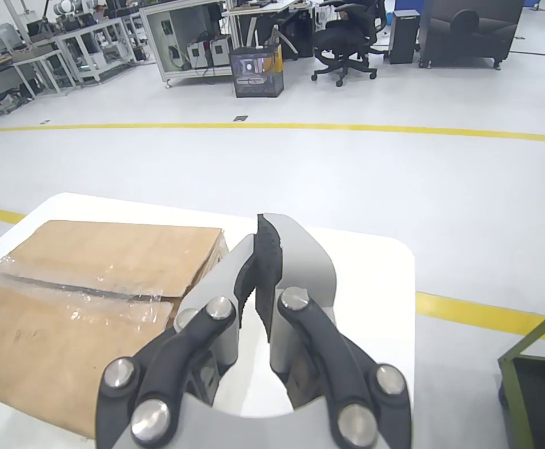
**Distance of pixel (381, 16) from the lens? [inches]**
110.8

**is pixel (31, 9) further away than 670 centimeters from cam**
no

